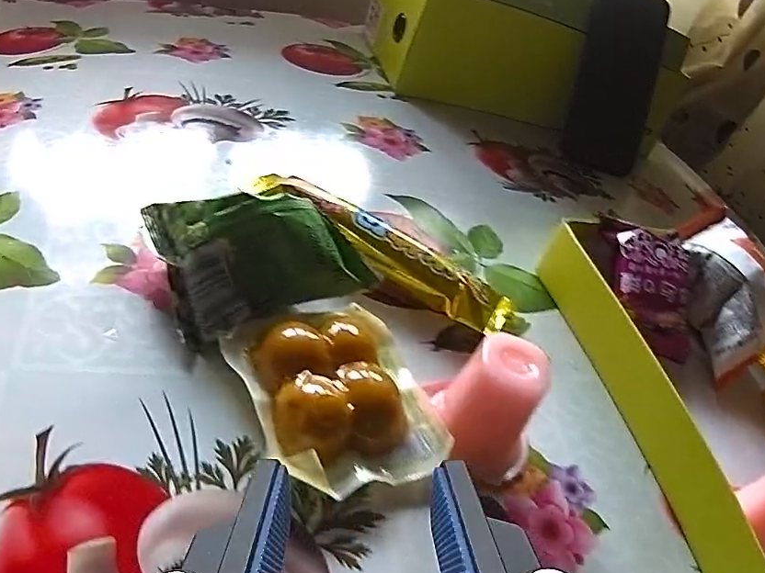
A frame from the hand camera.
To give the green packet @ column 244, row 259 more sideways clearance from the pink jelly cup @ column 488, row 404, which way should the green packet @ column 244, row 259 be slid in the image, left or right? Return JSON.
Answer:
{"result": "left"}
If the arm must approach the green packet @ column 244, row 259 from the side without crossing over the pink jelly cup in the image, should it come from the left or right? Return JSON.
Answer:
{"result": "left"}
